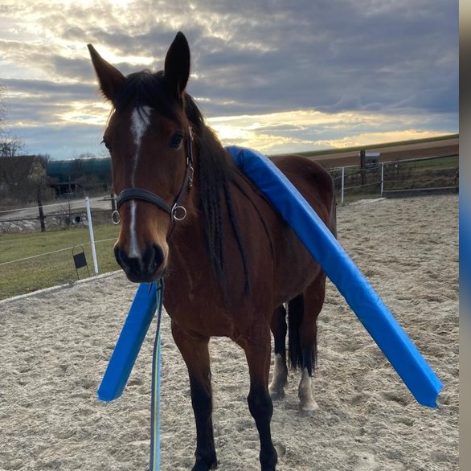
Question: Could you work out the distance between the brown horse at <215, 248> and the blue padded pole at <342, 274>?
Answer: About 54 cm.

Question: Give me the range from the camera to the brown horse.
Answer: About 257 cm.

